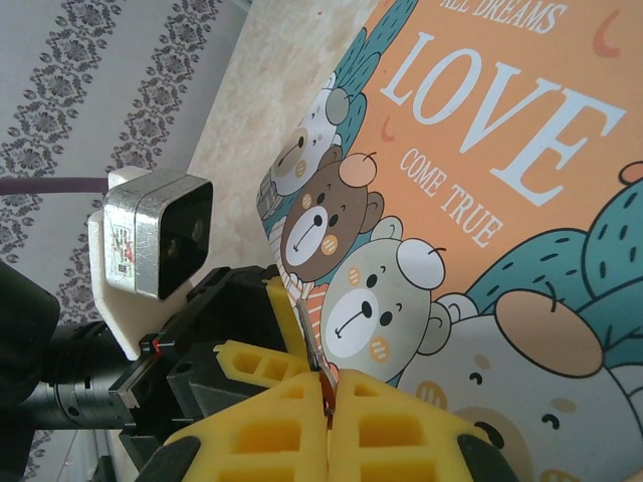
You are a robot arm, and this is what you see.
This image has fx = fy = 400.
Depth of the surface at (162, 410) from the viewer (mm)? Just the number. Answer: 160
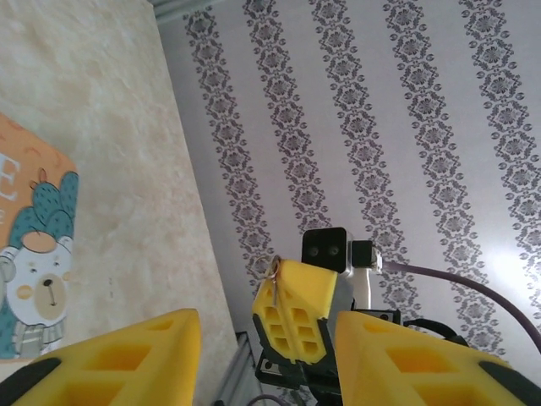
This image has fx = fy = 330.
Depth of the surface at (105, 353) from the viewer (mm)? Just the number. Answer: 69
